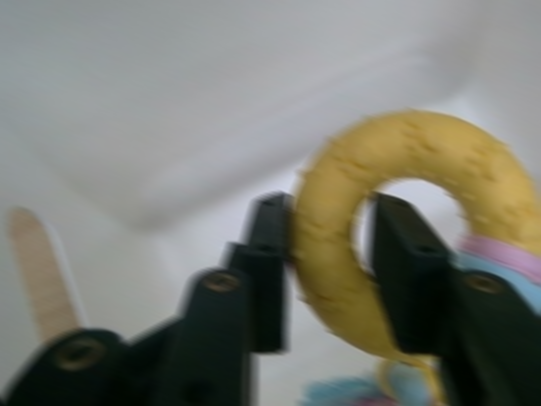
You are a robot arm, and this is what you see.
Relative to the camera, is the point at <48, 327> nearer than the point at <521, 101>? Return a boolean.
False
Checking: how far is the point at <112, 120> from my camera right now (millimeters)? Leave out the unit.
189
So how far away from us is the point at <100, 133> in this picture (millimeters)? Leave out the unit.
191
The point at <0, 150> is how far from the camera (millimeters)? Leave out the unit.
149
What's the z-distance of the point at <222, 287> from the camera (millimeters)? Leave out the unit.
69
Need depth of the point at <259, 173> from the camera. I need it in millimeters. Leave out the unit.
244
